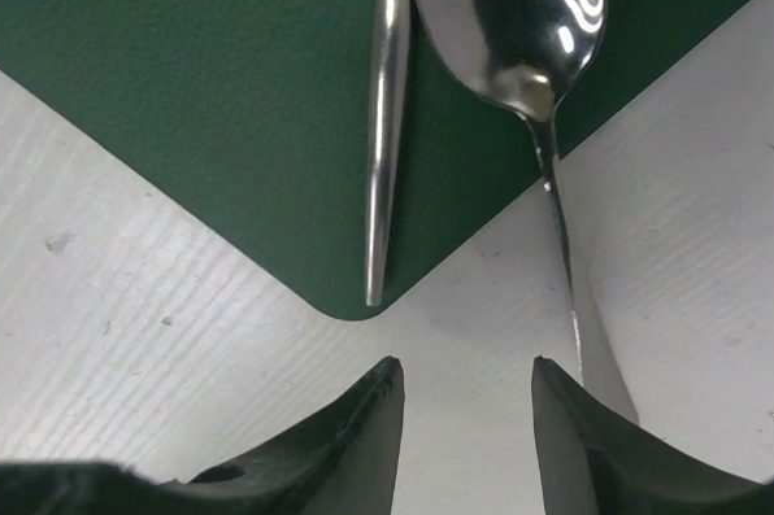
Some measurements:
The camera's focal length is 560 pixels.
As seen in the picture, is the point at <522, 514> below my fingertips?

Yes.

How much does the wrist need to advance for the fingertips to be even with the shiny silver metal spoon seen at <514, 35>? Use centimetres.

3.7 centimetres along the approach axis.

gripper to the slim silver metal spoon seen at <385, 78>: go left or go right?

Left, no doubt.

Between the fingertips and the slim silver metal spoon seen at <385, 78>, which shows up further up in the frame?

In the frame, the slim silver metal spoon seen at <385, 78> appears further up.

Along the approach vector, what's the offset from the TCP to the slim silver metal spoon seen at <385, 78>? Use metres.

About 0.038 metres.

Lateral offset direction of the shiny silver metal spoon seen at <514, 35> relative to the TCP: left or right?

Looks like right.

